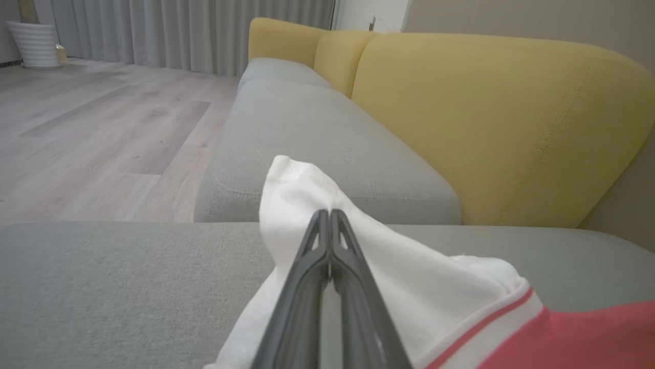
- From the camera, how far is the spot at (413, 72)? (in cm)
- 85.9 centimeters
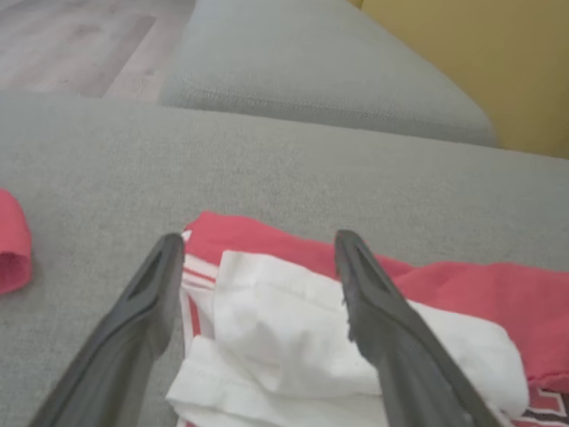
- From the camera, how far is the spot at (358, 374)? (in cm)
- 14.9 centimeters
